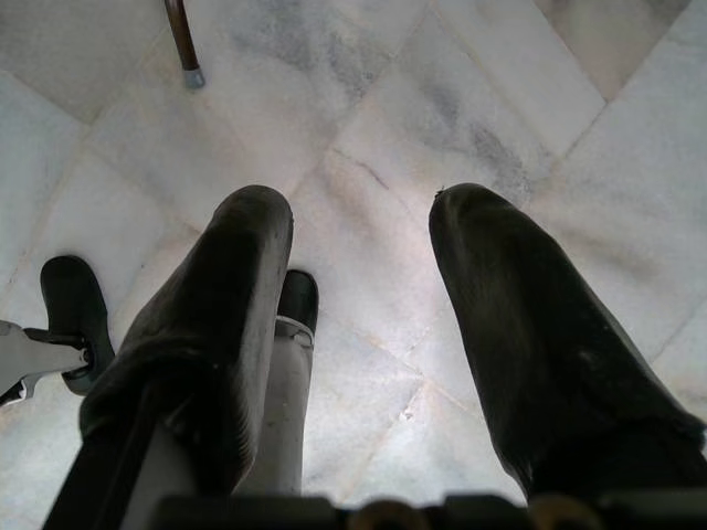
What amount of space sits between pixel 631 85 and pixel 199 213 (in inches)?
26.22

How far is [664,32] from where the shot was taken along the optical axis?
665mm

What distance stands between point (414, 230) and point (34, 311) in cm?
54.8

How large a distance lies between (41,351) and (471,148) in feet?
1.966

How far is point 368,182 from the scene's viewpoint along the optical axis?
2.095 feet

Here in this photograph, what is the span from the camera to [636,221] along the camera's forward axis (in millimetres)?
675

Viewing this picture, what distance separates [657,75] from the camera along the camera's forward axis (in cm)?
66.7

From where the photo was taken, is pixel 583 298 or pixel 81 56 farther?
pixel 81 56

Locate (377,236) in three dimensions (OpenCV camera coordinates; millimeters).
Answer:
(37, -27, 643)

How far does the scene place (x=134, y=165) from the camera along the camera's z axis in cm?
61.4

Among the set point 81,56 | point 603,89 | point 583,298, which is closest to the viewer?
point 583,298

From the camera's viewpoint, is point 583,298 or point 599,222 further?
point 599,222

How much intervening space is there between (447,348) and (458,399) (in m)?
0.079

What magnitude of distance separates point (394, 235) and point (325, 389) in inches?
9.69

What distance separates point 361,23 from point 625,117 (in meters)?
0.419

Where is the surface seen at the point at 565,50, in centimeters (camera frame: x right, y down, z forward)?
(31.6, -30.2, 65.1)

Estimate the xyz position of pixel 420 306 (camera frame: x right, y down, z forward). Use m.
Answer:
(0.101, 0.075, 0.650)

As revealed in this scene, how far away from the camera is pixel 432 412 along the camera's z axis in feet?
2.156

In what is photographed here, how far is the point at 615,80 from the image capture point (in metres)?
0.661

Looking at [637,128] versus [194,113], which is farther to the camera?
[637,128]

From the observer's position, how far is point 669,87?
0.670 meters

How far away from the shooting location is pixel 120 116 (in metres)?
0.609

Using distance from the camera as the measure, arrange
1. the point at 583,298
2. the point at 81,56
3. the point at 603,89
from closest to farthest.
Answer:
the point at 583,298
the point at 81,56
the point at 603,89
